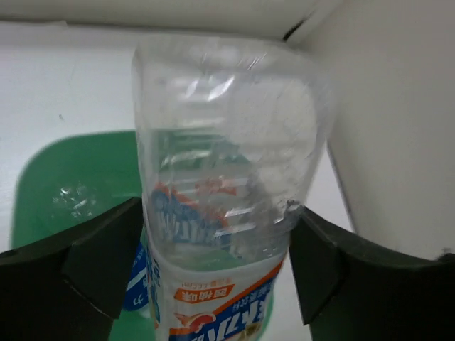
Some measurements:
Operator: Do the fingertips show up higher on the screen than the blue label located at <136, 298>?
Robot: yes
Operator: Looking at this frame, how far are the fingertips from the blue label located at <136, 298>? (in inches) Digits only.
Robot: 9.0
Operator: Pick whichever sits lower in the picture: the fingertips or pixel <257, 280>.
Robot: pixel <257, 280>
